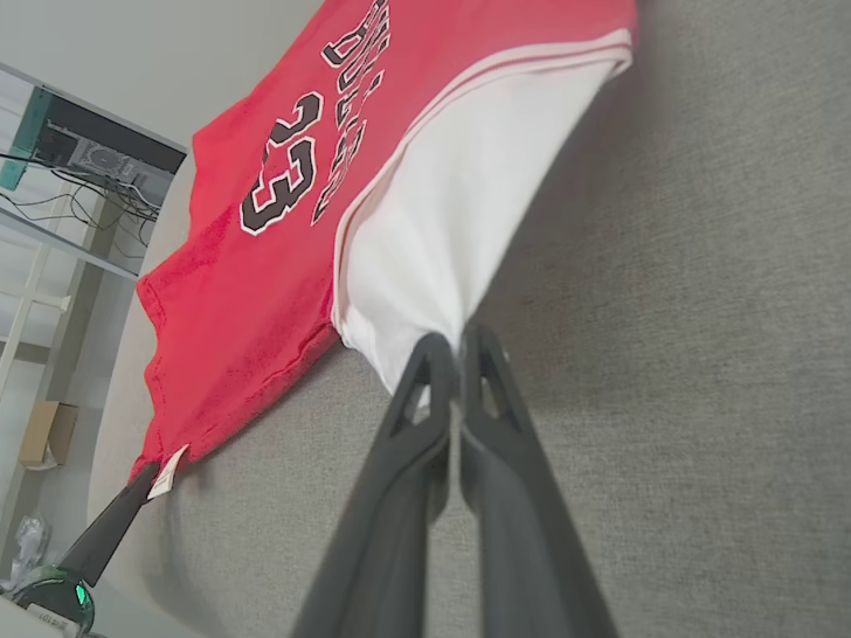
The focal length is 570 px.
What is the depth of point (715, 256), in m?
0.162
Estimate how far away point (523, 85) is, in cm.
16.0
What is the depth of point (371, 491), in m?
0.071
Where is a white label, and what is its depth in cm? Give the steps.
Position in the image: (166, 474)
Endpoints: (156, 496), (181, 446)
Size in the image = √((181 − 156)² + (496 − 446)²) = 56 px
True size ≈ 3.8 cm
Depth = focal length × true size ÷ size in the image = 570 × 3.8 ÷ 56 = 38.7 cm
